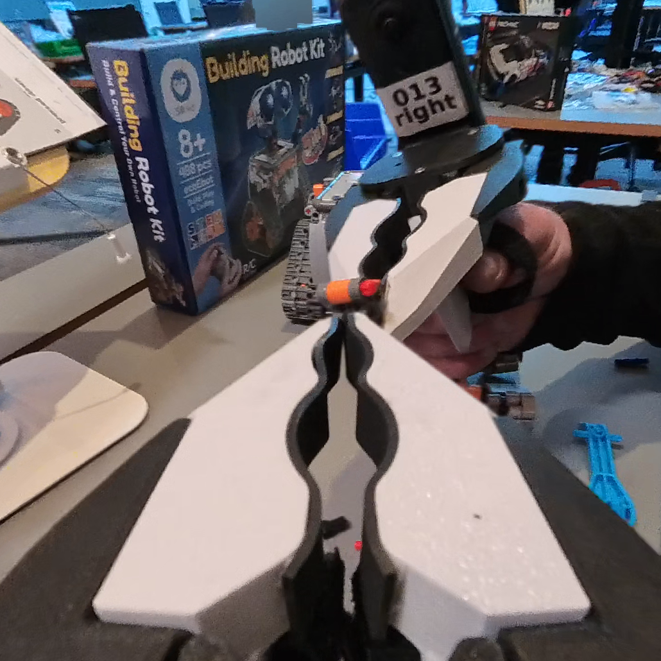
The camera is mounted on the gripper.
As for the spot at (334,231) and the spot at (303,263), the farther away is the spot at (303,263).
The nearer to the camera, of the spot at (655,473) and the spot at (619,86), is the spot at (655,473).
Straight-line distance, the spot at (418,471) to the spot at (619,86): 2363 mm.
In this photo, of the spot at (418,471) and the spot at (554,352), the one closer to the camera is the spot at (418,471).
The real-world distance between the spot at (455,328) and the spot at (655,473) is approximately 197 mm.
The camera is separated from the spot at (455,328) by 212 mm.
